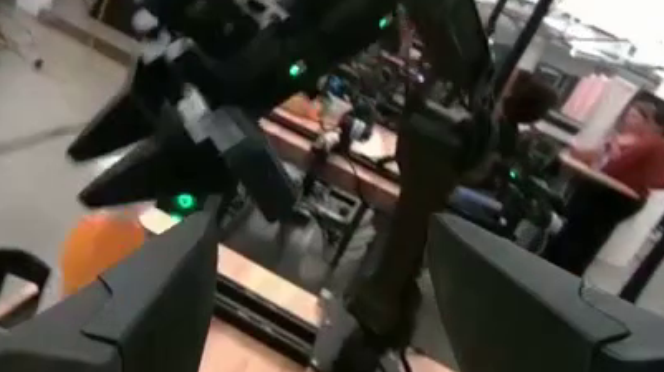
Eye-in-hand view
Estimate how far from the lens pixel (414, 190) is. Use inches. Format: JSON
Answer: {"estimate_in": 23.2}
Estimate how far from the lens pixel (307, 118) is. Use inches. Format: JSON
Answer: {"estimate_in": 80.7}
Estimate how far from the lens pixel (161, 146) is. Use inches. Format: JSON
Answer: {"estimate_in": 10.5}
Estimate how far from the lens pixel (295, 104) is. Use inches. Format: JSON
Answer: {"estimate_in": 84.2}
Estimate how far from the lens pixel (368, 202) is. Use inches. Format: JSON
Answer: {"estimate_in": 70.1}
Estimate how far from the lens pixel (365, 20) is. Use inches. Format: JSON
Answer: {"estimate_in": 11.8}
